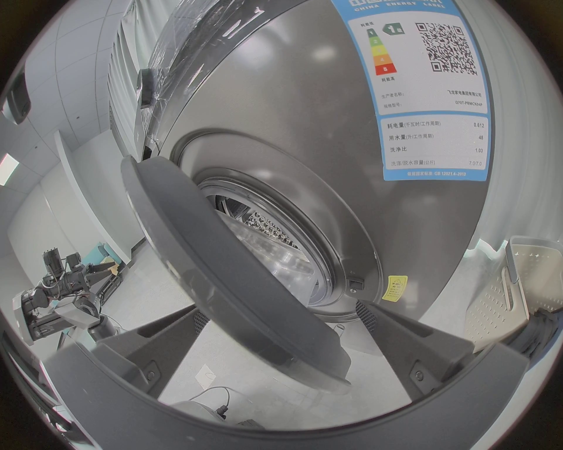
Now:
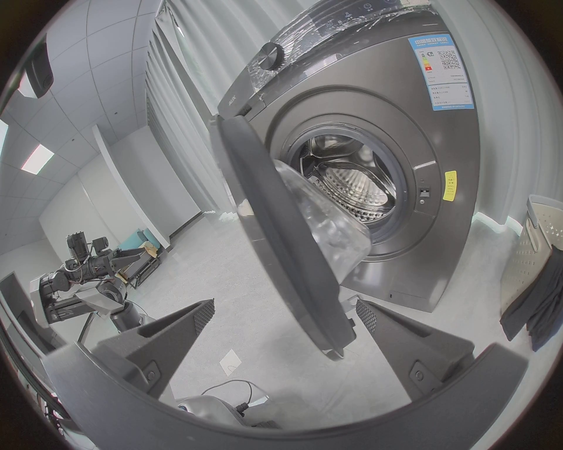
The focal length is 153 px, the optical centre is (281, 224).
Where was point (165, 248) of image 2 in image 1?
[126, 263]
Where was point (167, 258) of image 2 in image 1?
[129, 275]
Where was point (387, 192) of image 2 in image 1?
hidden
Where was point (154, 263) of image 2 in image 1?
[115, 281]
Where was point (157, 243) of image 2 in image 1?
[118, 259]
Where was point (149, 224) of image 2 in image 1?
[108, 238]
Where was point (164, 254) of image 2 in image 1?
[126, 270]
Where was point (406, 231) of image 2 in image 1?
[337, 308]
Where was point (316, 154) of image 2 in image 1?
hidden
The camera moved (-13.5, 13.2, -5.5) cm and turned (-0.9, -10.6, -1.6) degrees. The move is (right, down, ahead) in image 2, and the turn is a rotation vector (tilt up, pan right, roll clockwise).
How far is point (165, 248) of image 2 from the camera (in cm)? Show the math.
Match in image 1: (126, 263)
Lens distortion: too large to triangulate
Depth ≈ 221.0 cm
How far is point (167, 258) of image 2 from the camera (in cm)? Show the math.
Match in image 1: (129, 275)
Lens distortion: too large to triangulate
Depth ≈ 204.7 cm
